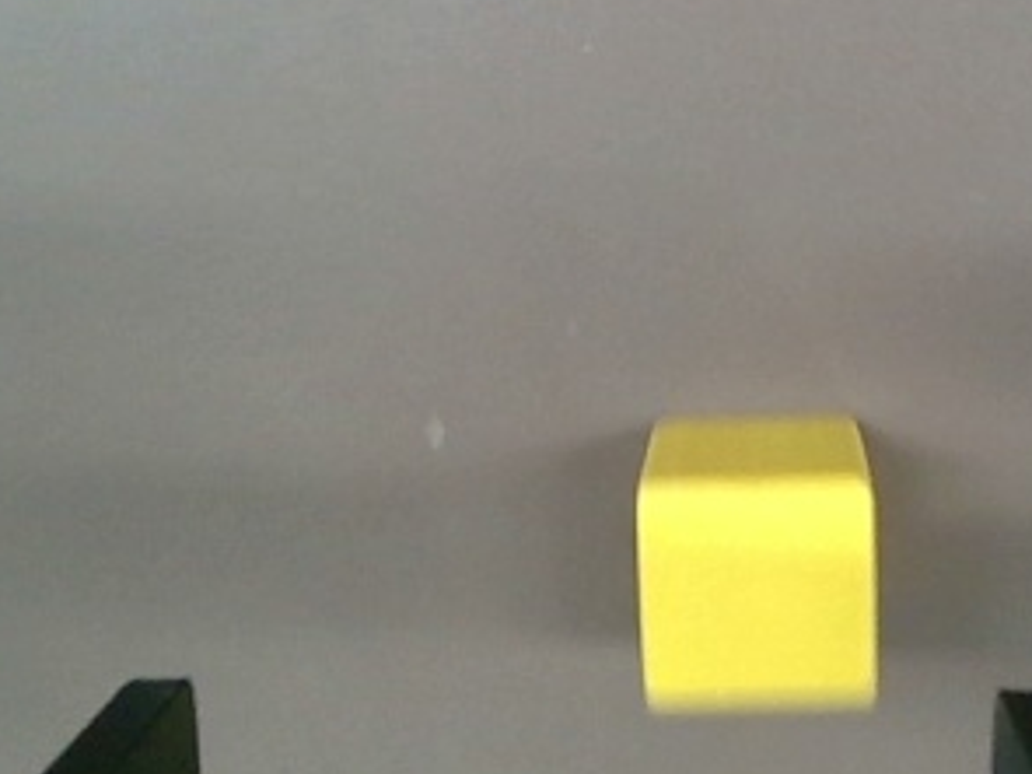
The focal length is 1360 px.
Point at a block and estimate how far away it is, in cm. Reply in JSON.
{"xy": [753, 506], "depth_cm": 27.6}
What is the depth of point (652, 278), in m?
0.33
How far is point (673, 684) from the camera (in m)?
0.29
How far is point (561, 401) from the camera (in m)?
0.34
